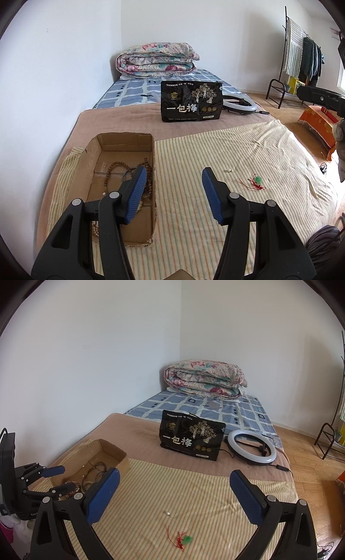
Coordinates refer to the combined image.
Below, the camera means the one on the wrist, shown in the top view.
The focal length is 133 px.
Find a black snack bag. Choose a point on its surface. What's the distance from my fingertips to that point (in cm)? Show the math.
Where the fingertips would meet: pixel (173, 170), depth ≈ 13.1 cm
Black snack bag: pixel (191, 101), depth ≈ 47.0 cm
Ahead = object depth − fingertip depth = 47.0 − 13.1 = 33.9 cm
Right of the fingertips ≈ 6.5 cm
Down from the fingertips ≈ -16.0 cm
Distance = √(ahead² + right² + down²) = √(33.9² + 6.5² + (-16.0)²) = 38.0 cm
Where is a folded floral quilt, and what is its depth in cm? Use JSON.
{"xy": [155, 59], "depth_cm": 100.8}
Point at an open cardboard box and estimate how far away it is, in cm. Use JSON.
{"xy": [149, 148], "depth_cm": 35.5}
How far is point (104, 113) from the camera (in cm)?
53.4
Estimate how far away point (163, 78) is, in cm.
107.9
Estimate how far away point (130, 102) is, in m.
0.655
